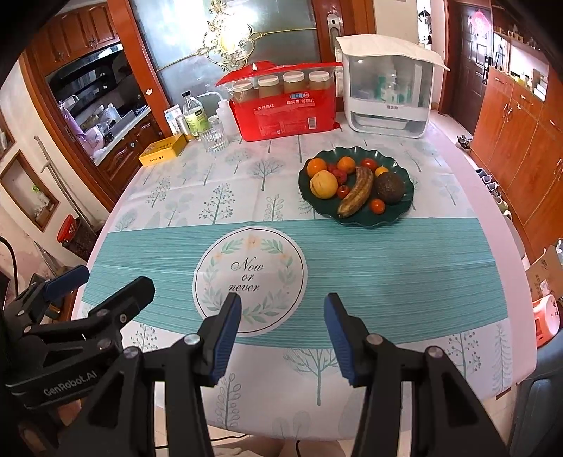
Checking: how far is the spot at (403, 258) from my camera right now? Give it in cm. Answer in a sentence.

The depth is 32.2 cm.

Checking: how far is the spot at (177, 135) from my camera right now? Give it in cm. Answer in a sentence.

The depth is 66.6 cm.

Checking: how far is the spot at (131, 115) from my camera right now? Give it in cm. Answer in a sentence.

The depth is 126.8 cm.

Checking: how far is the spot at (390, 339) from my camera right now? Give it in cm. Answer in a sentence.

The depth is 25.7 cm.

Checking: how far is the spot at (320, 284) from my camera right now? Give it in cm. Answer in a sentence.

The depth is 32.6 cm.

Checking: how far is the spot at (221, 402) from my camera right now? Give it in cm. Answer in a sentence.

The depth is 24.2 cm.

